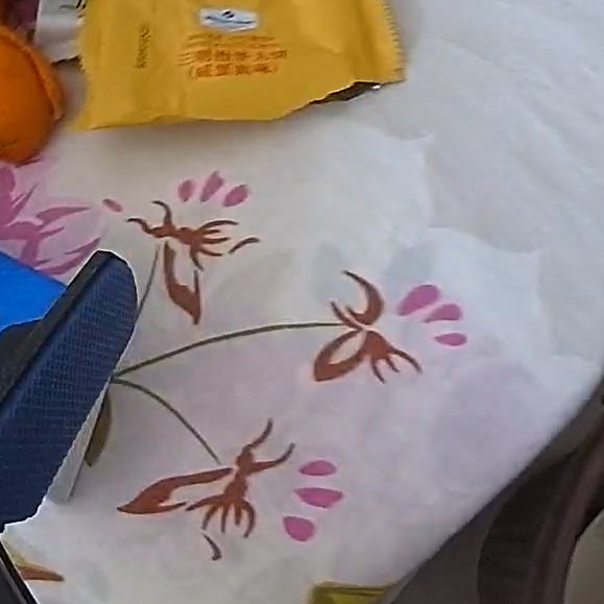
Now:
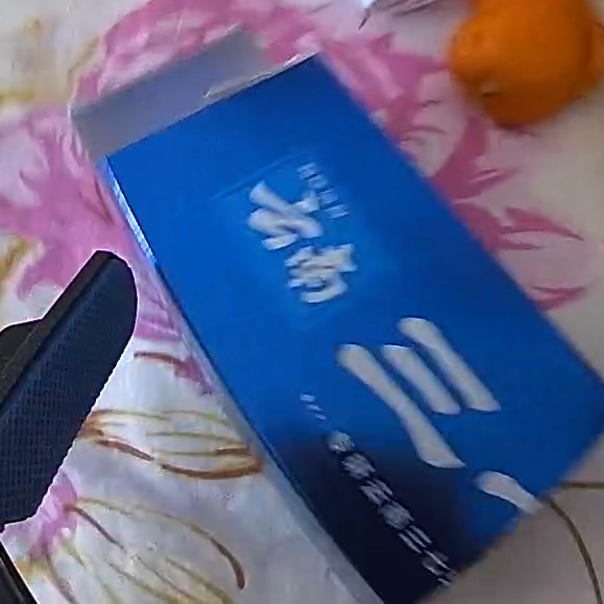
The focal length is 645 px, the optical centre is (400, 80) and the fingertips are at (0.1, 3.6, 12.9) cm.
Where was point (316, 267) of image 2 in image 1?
out of view
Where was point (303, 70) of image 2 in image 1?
out of view
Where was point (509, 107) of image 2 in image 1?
[14, 151]
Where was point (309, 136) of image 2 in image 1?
out of view
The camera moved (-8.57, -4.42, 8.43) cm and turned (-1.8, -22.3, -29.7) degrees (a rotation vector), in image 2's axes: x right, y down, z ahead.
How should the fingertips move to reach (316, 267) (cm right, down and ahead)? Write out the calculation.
Match in image 1: out of view, so can't triangulate
Depth ≈ 11.7 cm
Right of the camera = (x − centre x) × depth / focal length = (316 − 400) × 11.7 / 645 = -1.5 cm
Down from the camera = (y − centre y) × depth / focal length = (267 − 80) × 11.7 / 645 = 3.4 cm
Offset = (right, down, depth) − fingertips = (-1.5, 3.4, 11.7) − (0.1, 3.6, 12.9) = (-1.6, -0.2, -1.2) cm
Between the fingers? yes
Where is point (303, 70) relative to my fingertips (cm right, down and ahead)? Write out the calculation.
Match in image 1: out of view, so can't triangulate
Depth ≈ 14.5 cm
Right of the camera = (x − centre x) × depth / focal length = (303 − 400) × 14.5 / 645 = -2.2 cm
Down from the camera = (y − centre y) × depth / focal length = (70 − 80) × 14.5 / 645 = -0.2 cm
Offset = (right, down, depth) − fingertips = (-2.2, -0.2, 14.5) − (0.1, 3.6, 12.9) = (-2.3, -3.8, 1.6) cm
Between the fingers? no
